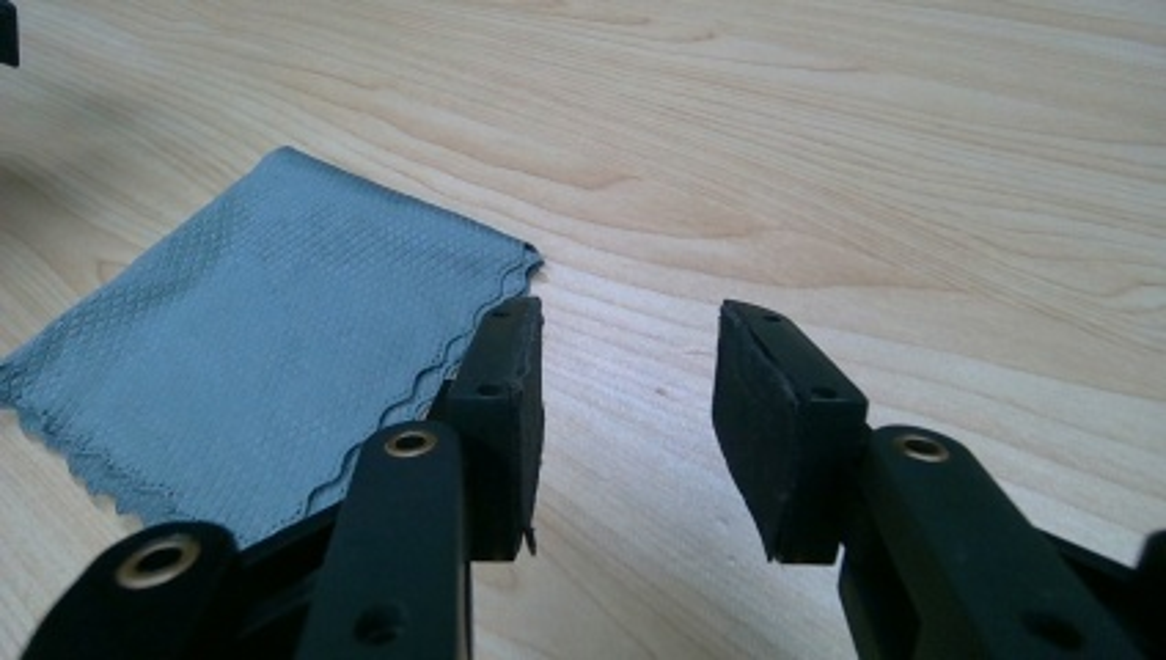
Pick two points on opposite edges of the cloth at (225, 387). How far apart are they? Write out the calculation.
Actual size ≈ 13.0 cm
Edges: (88, 492), (453, 213)
Apparent size = √((453 − 88)² + (492 − 213)²) = 459 px
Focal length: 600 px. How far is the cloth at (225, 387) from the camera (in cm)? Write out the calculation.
Depth = focal length × actual size / apparent size = 600 × 13.0 / 459 = 17.0 cm
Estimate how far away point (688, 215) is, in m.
0.200
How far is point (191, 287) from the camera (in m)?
0.201
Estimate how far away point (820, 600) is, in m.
0.129
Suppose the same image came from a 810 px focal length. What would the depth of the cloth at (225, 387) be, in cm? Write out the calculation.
Depth = focal length × actual size / apparent size = 810 × 13.0 / 459 = 22.9 cm
